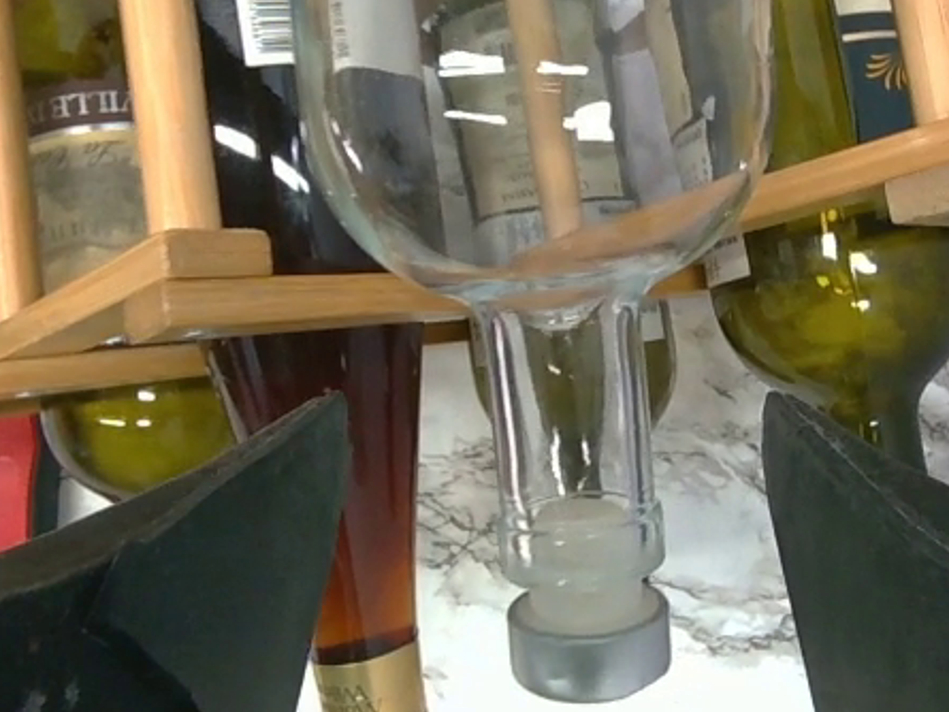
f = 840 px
If image x increased to the left instead, would the x of the silver cap at (561, 666) minus the x of the wine bottle at (841, 303) be negative or positive?
Answer:
positive
Which edge of the image, right or left, should be trimmed inward to remove the wine bottle at (841, 303) while keeping the silver cap at (561, 666)?
Answer:
right
